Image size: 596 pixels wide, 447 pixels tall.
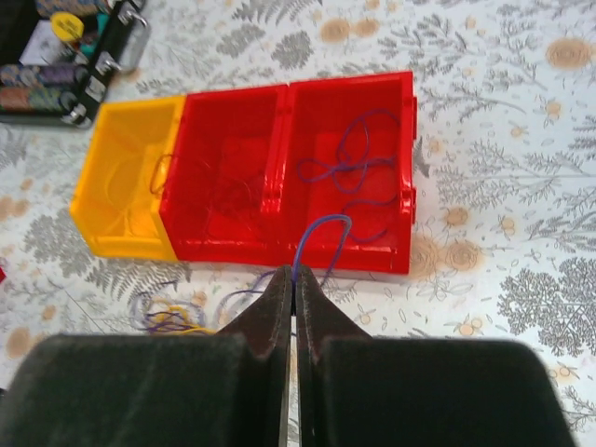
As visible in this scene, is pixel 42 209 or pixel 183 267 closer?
pixel 183 267

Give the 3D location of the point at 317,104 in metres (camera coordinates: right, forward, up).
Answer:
(0.019, 0.375, 0.126)

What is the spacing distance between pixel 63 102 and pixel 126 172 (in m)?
0.185

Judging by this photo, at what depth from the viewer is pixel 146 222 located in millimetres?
461

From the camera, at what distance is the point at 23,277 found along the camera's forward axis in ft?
1.640

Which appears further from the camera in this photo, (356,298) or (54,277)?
(54,277)

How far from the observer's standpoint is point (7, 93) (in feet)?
1.866

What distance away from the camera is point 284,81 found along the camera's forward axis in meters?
0.470

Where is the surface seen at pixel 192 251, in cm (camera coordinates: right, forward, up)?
(-11.1, 38.3, -2.6)

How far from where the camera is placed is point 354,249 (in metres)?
0.327

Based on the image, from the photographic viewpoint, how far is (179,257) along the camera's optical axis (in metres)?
0.393

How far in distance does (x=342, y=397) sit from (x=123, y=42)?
2.275 feet

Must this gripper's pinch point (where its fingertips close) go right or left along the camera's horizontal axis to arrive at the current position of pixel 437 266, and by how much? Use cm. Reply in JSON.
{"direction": "right", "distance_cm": 13.3}

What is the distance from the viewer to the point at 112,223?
1.455 ft

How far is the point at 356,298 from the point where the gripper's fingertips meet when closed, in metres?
0.223

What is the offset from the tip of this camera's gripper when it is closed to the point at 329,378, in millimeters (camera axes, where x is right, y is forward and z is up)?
(4, -114, 5)

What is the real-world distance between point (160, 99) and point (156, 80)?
15.8 cm

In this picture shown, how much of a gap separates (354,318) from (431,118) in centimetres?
22.8

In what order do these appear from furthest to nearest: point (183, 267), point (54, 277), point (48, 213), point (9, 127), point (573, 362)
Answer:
point (9, 127), point (48, 213), point (54, 277), point (183, 267), point (573, 362)

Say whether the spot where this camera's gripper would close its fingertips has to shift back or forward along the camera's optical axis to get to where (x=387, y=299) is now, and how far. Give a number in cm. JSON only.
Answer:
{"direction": "forward", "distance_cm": 20.1}

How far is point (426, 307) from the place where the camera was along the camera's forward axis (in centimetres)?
33.7

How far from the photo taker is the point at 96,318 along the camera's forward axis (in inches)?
17.42

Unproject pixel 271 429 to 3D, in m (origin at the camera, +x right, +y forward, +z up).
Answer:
(-0.005, 0.062, -0.034)

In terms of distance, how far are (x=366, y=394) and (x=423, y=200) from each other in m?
0.361

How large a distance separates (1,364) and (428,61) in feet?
2.120

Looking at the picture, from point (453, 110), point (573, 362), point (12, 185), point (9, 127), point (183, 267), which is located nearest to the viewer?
point (573, 362)
